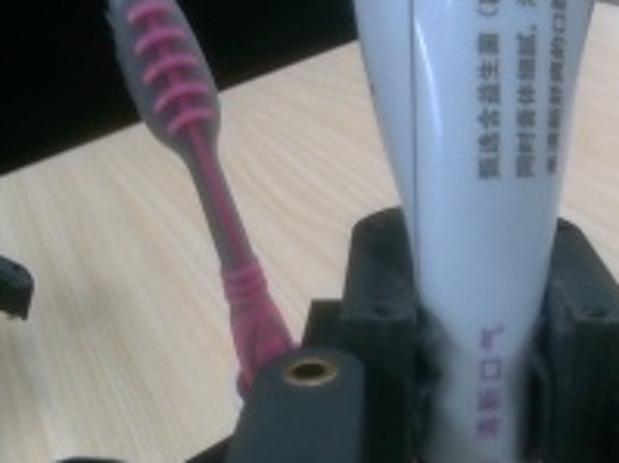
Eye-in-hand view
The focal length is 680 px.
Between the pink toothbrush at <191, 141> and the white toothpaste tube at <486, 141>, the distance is sixty-seven millimetres.
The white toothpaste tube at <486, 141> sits sixty-four millimetres from the camera.
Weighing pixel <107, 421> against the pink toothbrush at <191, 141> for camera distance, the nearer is the pink toothbrush at <191, 141>.
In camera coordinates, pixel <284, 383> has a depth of sixty-six millimetres.
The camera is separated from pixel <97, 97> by six hundred twenty-six millimetres.
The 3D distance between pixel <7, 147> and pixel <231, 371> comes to four hundred seven millimetres.
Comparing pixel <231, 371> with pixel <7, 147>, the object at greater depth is pixel <7, 147>.
